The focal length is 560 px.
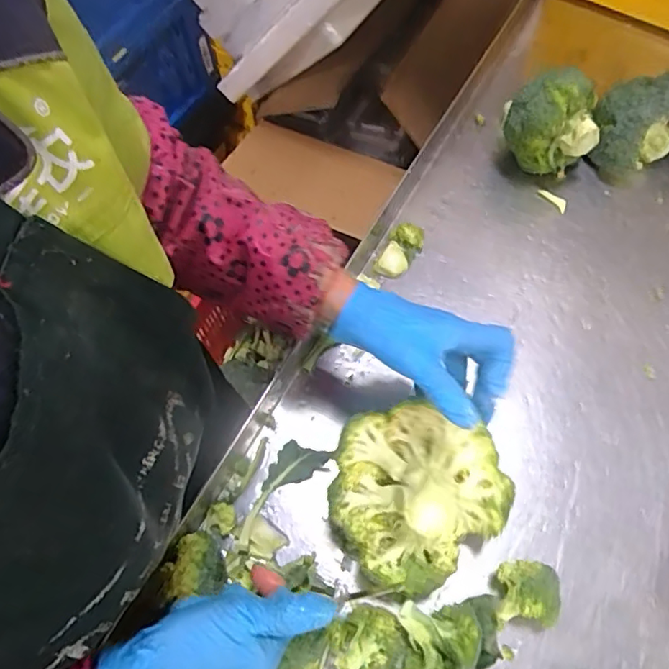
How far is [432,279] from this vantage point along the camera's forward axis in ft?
1.99

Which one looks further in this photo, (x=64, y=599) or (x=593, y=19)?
(x=593, y=19)

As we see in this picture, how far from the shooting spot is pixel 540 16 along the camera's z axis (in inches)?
31.48

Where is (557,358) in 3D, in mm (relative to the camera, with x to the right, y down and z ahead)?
(221, 24, 557)

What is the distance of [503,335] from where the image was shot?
17.08 inches

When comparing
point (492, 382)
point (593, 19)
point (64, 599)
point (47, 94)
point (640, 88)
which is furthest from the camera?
point (593, 19)

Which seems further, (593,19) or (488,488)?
(593,19)

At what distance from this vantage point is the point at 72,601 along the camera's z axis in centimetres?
27.0

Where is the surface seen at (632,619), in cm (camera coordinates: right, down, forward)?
(24.4, 23.3, 46.0)

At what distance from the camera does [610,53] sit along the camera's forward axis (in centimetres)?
78.2

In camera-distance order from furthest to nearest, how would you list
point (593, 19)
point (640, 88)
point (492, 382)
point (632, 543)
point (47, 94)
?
point (593, 19) → point (640, 88) → point (632, 543) → point (492, 382) → point (47, 94)

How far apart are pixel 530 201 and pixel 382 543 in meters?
0.42

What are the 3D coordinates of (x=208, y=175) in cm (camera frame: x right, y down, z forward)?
(-9.6, -12.1, 43.0)

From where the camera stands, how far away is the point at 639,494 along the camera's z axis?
503 mm

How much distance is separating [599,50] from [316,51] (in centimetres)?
40.8

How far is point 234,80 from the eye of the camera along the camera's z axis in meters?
0.96

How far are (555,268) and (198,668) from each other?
49.8 cm

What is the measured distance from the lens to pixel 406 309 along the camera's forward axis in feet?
1.41

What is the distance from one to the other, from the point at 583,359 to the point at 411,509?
26.5 centimetres

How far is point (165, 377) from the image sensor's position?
338 millimetres

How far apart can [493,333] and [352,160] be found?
65.4cm

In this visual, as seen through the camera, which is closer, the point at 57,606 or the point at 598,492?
the point at 57,606

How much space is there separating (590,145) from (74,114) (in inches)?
21.25
